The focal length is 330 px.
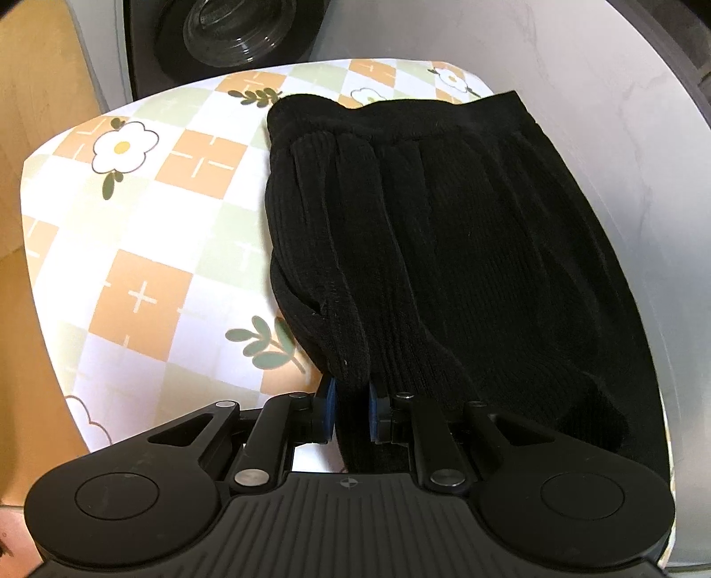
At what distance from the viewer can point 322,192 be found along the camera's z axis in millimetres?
187

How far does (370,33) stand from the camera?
70.5 centimetres

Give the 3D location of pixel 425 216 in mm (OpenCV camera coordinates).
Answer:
(52, -59, 230)

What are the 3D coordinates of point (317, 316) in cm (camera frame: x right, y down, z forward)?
(-1.8, 0.9, 15.7)

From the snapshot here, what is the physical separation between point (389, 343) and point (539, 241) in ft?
0.636

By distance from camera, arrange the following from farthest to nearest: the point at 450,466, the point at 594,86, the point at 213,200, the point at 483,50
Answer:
the point at 483,50
the point at 594,86
the point at 213,200
the point at 450,466

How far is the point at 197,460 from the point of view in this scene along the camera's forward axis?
60 mm

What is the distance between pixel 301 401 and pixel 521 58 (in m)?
0.726

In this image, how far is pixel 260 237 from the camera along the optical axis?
0.664ft

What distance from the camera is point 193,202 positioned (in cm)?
19.2

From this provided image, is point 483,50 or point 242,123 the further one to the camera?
point 483,50

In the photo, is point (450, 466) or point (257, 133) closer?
point (450, 466)

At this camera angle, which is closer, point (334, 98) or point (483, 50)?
point (334, 98)

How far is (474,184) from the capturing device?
9.77 inches

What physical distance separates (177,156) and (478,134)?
264 mm

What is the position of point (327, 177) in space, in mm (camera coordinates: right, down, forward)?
(-17, -76, 197)

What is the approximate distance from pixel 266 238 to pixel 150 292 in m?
0.081

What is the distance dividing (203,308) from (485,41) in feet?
2.432

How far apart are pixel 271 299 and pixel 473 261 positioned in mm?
144

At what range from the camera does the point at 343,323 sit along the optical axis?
15.2 centimetres

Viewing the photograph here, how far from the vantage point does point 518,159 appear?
30.0cm

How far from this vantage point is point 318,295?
0.525 feet

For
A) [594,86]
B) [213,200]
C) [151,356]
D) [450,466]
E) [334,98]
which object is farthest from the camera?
[594,86]
